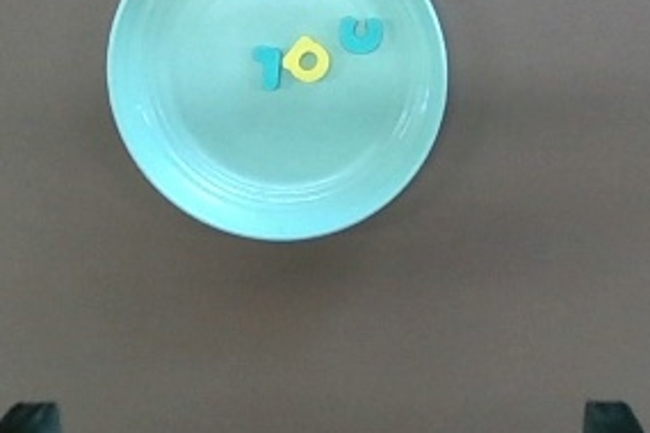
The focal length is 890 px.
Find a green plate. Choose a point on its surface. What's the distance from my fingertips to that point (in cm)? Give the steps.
Where the fingertips would meet: at (325, 421), depth ≈ 16.4 cm
Green plate: at (299, 158), depth ≈ 53.9 cm
Ahead = object depth - fingertip depth = 53.9 - 16.4 = 37.5 cm
Right of the fingertips ≈ -3.9 cm
Down from the fingertips ≈ -1.9 cm
Distance = √(ahead² + right² + down²) = √(37.5² + (-3.9)² + (-1.9)²) = 37.8 cm
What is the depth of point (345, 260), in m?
0.56
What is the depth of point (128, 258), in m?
0.56
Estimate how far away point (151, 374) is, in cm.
57.1
